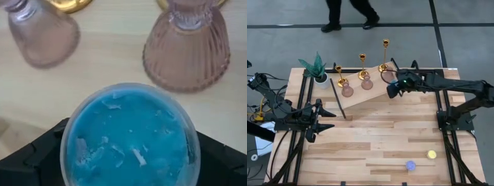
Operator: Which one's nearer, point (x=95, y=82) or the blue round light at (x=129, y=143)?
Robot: the blue round light at (x=129, y=143)
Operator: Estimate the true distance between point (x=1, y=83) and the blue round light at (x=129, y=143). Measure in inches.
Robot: 7.5 in
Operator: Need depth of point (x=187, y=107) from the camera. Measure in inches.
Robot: 6.5 in
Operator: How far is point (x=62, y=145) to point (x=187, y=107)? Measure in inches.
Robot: 4.6 in
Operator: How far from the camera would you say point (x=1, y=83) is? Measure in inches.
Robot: 8.2 in
